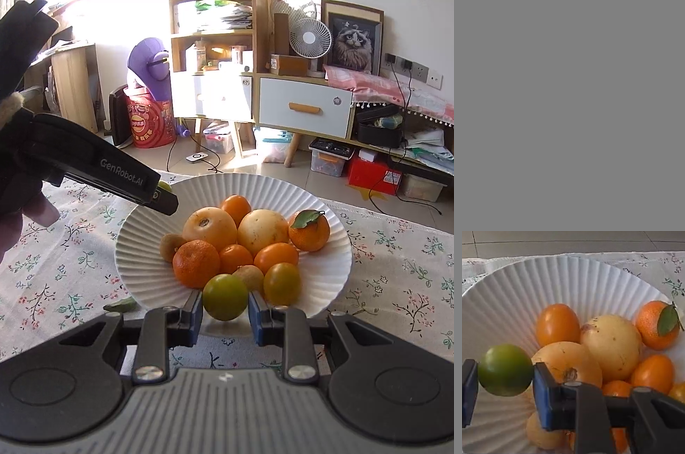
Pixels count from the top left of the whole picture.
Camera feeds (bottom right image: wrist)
Query: does the camera sit more than 30 centimetres from the small green fruit @ 507,369
True or false?
Result: false
Query: I'd like the distance from the camera to the white ribbed plate @ 472,315. (in cm)
Result: 21 centimetres
Query: In three-dimensional space, how far apart are the surface at 571,344 and the white ribbed plate @ 472,315? (in cm)
Result: 7 centimetres
Query: Find the depth of the surface at 611,237. (in cm)
Result: 96 centimetres
Query: What is the distance between the camera and the surface at 497,342? (in cm)
Result: 22 centimetres
Query: If I'm looking through this camera, how far away is the surface at 571,344? (in cm)
Result: 20 centimetres
